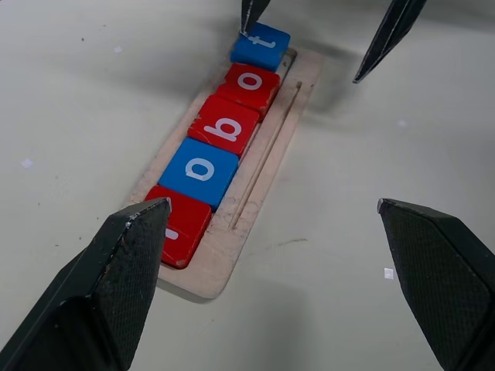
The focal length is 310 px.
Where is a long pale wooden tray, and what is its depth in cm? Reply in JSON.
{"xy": [205, 277], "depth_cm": 13.1}
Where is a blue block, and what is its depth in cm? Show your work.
Location: (199, 171)
Opposite edges: (172, 158), (228, 184)
Apparent size = √((228 − 172)² + (184 − 158)²) = 62 px
Actual size ≈ 3.1 cm
Distance = focal length × actual size / apparent size = 310 × 3.1 / 62 = 15.5 cm
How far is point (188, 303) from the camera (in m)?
0.128
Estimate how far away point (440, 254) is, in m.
0.069
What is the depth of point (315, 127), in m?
0.177
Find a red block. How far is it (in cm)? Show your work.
Location: (224, 124)
Opposite edges: (198, 114), (251, 135)
Apparent size = √((251 − 198)² + (135 − 114)²) = 57 px
Actual size ≈ 3.1 cm
Distance = focal length × actual size / apparent size = 310 × 3.1 / 57 = 16.9 cm
